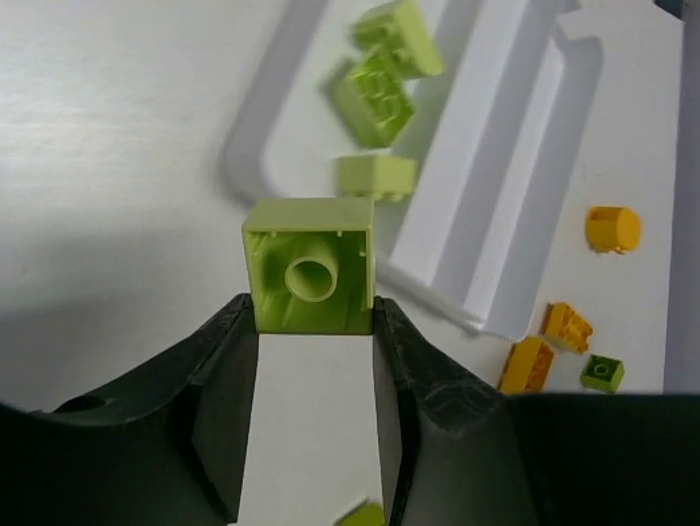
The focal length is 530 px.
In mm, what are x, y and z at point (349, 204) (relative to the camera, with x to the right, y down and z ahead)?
(0, -16, 140)

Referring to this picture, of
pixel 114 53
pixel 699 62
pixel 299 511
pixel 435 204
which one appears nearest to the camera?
pixel 114 53

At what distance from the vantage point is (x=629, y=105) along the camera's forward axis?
0.580 metres

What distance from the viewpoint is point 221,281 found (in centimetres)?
26.1

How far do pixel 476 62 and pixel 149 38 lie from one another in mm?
246

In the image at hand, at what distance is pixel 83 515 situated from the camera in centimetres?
5.3

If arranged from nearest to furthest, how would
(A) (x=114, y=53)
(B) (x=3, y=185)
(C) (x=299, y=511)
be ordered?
1. (B) (x=3, y=185)
2. (A) (x=114, y=53)
3. (C) (x=299, y=511)

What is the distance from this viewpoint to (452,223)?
1.251 feet

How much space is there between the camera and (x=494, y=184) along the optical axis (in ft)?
1.238

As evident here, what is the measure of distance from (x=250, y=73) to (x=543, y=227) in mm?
271

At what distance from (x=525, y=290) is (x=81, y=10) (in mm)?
343

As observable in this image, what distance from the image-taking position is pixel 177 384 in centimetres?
8.3

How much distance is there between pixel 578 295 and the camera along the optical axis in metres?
0.538

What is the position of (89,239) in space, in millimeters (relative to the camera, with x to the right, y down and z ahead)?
(-109, -10, 215)

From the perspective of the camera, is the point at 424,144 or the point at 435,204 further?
the point at 435,204

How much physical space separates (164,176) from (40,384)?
0.101 m

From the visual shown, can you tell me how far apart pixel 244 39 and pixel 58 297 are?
0.147 m

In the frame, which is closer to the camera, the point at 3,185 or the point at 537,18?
the point at 3,185

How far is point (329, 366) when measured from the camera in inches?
12.44

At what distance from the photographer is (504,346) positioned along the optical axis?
1.476 ft

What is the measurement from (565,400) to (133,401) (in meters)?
0.061

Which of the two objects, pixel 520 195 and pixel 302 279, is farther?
pixel 520 195

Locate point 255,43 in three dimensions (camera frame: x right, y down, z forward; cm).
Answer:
(-4.7, -10.9, 25.7)
